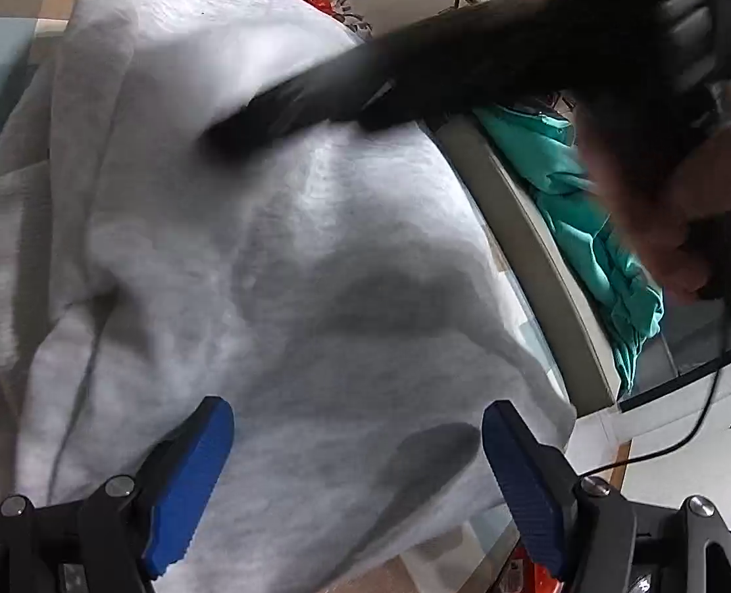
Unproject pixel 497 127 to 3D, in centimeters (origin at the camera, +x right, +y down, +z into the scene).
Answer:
(18.3, -23.3, 50.5)

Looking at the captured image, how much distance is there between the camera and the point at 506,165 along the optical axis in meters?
0.520

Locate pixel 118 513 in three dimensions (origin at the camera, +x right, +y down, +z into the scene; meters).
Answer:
(-0.050, 0.044, 0.062)

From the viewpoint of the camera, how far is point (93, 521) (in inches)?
2.29

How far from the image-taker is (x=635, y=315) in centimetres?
55.2

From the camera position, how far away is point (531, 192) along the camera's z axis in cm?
55.0

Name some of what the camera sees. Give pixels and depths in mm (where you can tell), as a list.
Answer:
- light grey sweatshirt (258, 248)
- teal cloth (586, 221): 538 mm

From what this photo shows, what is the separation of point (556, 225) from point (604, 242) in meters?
0.100

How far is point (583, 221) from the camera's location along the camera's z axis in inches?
21.23

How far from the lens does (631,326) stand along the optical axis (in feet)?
1.852

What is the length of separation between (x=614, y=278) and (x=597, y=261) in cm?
4.0

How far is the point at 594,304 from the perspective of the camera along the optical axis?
22.30 inches

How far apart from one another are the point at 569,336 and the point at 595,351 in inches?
1.76

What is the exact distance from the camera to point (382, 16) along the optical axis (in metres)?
1.842
